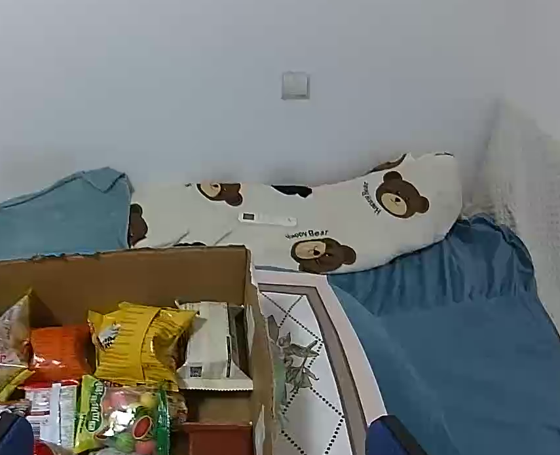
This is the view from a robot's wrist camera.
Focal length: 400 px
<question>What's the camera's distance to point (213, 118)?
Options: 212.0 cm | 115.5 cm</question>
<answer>115.5 cm</answer>
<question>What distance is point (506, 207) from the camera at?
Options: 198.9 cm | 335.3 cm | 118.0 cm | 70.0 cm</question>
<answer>118.0 cm</answer>
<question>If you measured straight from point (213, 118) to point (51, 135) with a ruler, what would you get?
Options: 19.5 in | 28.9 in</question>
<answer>19.5 in</answer>
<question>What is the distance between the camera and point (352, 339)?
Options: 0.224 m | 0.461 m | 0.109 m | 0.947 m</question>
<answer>0.461 m</answer>
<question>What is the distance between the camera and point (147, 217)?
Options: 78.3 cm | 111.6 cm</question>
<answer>111.6 cm</answer>
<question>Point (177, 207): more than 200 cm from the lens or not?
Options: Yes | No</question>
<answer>No</answer>
